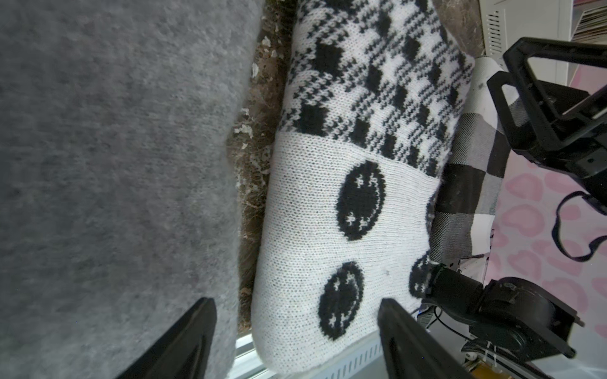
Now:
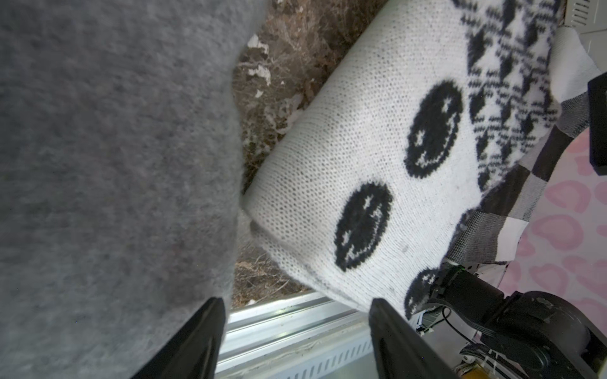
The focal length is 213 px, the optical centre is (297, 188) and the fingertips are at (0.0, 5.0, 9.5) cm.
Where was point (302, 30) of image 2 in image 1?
[273, 93]
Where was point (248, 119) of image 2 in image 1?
[237, 167]
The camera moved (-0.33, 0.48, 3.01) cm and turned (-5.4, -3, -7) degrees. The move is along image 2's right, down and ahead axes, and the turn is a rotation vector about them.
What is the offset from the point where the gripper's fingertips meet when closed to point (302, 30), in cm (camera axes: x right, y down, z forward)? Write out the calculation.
Match in image 1: (273, 93)
Lens distortion: small
Corrected for the turn = (273, 93) rotated by (5.4, 3, 7) degrees = (297, 67)
Shift in y = 67 - 30 = 37 px
Pixels from centre = 67 - 188 = -121 px
Depth = (focal length * move down - pixels from centre * move ahead) / shift = (213 * 0.48 - (-121) * 3.01) / 37 = (102.24 - (-364.21)) / 37 = 466.45 / 37 = 12.6 cm
Right of the camera: about 0.3 cm
Down from the camera: about -8.8 cm
From the fingertips = (right, down, depth) - fingertips = (0.3, -8.8, 12.6) - (0.0, 5.0, 9.5) = (0.3, -13.8, 3.1) cm
Would closing now pinch that exact spot? no
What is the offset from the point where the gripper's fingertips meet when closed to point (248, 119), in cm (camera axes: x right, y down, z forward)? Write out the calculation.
Match in image 1: (237, 167)
Lens distortion: small, but non-square pixels can throw off triangulation
Depth: about 13.5 cm
Right of the camera: about -3.1 cm
Down from the camera: about -4.1 cm
From the fingertips = (right, down, depth) - fingertips = (-3.1, -4.1, 13.5) - (0.0, 5.0, 9.5) = (-3.1, -9.1, 4.0) cm
Would closing now pinch that exact spot? no
